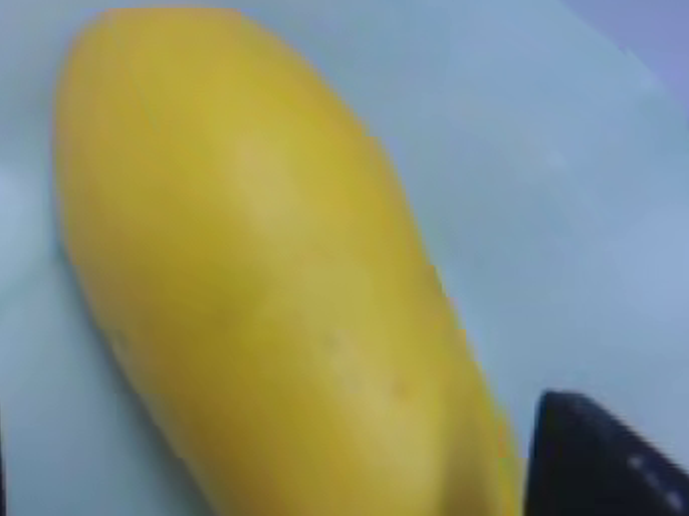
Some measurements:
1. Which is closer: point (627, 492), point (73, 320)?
That would be point (627, 492).
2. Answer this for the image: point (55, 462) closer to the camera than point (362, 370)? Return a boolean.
false
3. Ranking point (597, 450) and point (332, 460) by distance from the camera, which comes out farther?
Point (332, 460) is the farther one.
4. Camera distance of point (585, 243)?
I'd estimate 19.8 centimetres.
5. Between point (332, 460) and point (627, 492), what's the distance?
It comes to 4.7 centimetres.
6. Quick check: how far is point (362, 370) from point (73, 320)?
It's about 7.1 centimetres.
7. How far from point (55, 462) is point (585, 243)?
Roughly 10.8 centimetres in a straight line.
